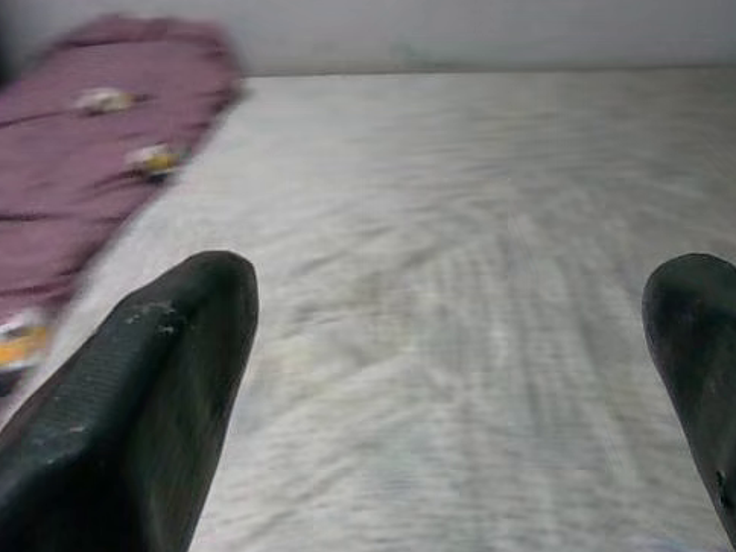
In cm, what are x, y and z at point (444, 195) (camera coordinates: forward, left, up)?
(91.5, -11.5, 12.0)

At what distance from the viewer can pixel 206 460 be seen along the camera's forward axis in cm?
8.5

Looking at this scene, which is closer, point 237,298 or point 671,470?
point 237,298

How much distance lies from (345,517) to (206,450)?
45.2 centimetres

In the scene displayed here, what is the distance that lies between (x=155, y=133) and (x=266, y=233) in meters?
0.37

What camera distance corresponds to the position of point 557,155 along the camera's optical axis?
1002mm

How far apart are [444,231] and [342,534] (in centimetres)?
44.8

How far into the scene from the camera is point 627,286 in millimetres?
713

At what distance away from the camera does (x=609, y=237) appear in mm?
798

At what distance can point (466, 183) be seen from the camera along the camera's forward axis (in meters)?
0.94

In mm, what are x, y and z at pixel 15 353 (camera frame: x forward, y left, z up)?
(675, 366, -80)

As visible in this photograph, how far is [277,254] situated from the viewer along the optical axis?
822 millimetres

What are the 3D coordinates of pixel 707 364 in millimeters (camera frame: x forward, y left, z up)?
(81, -46, -12)

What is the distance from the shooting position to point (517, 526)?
1.580 feet

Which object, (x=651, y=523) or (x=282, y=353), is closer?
(x=651, y=523)

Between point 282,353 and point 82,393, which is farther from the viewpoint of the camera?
point 282,353

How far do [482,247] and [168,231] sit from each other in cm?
43.9

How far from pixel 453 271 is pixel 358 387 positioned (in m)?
0.22

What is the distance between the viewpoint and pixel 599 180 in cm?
92.5

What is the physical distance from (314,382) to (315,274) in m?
0.18

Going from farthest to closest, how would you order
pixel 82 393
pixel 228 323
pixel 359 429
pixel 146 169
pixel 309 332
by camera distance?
pixel 146 169
pixel 309 332
pixel 359 429
pixel 228 323
pixel 82 393

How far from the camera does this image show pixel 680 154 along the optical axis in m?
0.98

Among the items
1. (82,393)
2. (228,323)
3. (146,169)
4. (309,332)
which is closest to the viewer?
(82,393)
